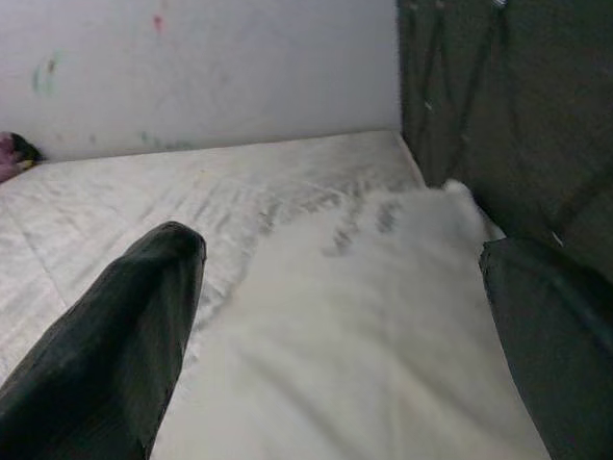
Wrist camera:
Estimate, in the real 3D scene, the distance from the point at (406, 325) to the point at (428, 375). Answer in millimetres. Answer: Approximately 45 mm.
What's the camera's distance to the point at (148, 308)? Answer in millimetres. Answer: Approximately 68 mm.
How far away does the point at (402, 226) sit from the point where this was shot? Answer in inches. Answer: Approximately 16.9 in.
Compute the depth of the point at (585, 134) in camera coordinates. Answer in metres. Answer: Approximately 0.291 m.
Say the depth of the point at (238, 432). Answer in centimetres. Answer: Approximately 25.0 cm.
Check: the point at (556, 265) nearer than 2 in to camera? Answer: Nope.
